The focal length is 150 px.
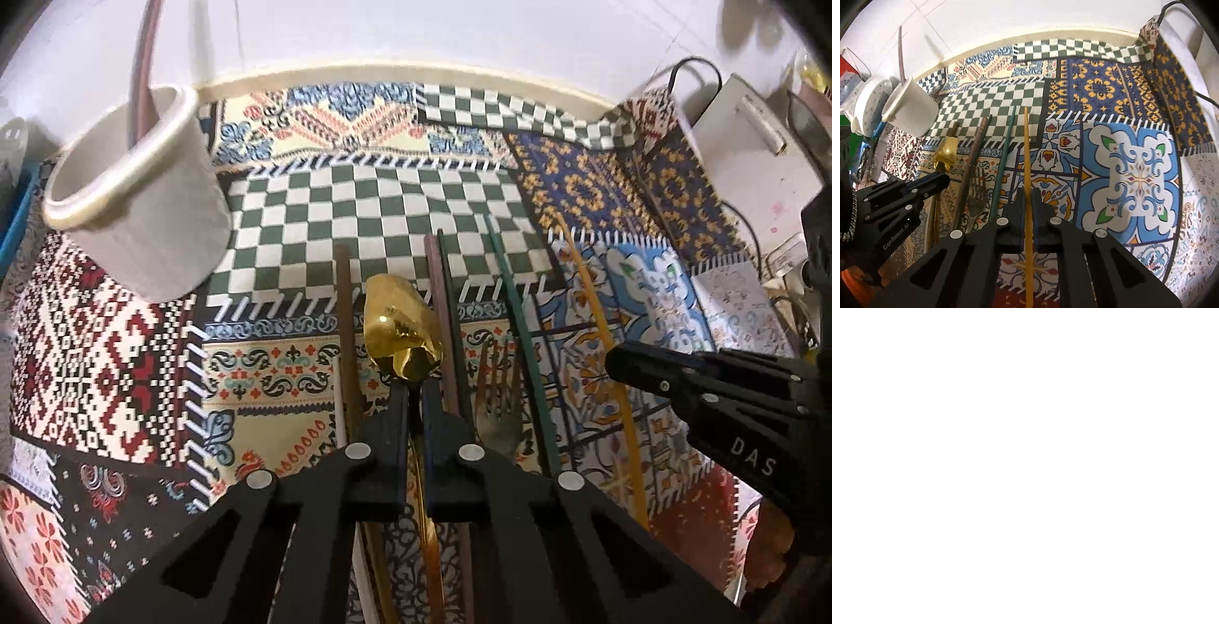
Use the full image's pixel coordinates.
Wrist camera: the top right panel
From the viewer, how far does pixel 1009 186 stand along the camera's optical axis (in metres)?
0.15

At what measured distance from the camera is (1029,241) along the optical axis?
110 mm

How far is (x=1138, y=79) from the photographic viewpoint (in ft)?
0.49

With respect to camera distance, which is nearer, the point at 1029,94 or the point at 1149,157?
the point at 1149,157

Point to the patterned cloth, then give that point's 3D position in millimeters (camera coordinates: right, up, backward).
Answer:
(1140, 170), at (121, -15, -117)

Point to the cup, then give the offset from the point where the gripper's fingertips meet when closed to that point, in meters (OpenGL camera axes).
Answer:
(911, 111), offset (-0.189, 0.111, -0.048)

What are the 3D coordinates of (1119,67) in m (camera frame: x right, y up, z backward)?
(0.150, 0.141, -0.165)

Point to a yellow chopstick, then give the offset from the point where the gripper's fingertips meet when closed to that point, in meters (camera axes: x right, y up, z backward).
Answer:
(1027,151), offset (0.001, 0.041, -0.010)

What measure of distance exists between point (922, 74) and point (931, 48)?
95 mm

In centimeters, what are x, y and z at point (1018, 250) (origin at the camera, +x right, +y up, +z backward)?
(-0.3, -4.8, -6.3)

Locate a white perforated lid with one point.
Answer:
(868, 101)

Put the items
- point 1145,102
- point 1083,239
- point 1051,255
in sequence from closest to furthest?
point 1083,239, point 1051,255, point 1145,102

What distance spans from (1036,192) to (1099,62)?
223 millimetres

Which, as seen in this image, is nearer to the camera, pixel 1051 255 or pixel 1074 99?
pixel 1051 255

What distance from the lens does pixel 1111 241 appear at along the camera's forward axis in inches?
2.17

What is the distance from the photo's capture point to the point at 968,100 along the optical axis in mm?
218

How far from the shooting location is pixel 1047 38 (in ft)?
0.64

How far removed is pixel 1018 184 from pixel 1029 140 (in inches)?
2.00

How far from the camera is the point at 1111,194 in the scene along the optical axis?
0.12 metres

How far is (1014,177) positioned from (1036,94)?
0.11m

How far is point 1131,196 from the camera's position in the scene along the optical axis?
11.2 cm
